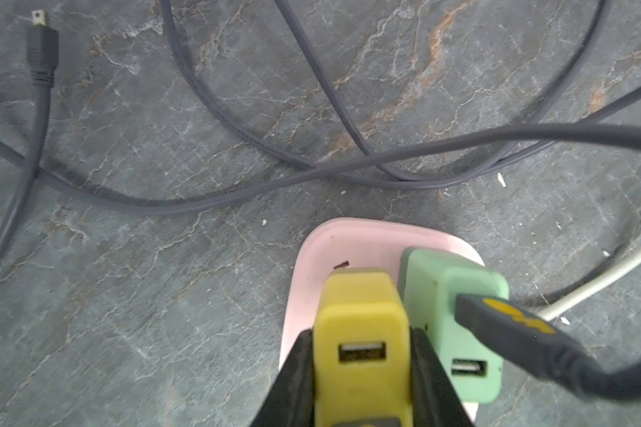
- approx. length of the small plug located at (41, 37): 3.9 centimetres.
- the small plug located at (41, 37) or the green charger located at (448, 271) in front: The green charger.
